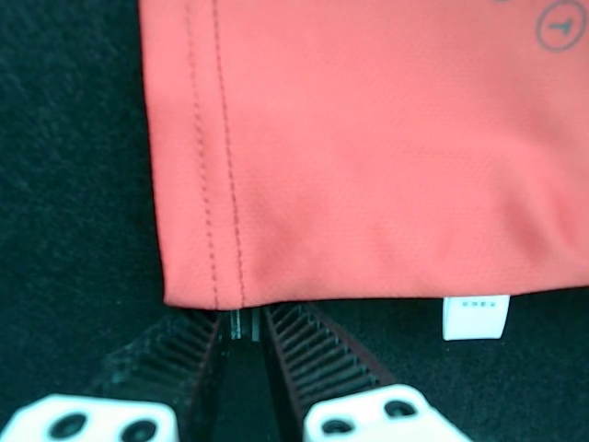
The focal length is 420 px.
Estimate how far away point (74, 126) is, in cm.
10.8
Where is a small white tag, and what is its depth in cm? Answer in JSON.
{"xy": [476, 316], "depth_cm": 11.5}
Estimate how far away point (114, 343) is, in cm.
11.9
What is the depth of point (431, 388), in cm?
12.7
